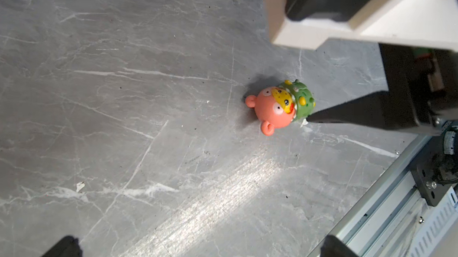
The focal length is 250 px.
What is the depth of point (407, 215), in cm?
35.4
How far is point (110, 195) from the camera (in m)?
0.217
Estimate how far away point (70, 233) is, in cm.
20.3
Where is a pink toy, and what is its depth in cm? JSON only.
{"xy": [272, 105], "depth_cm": 24.3}
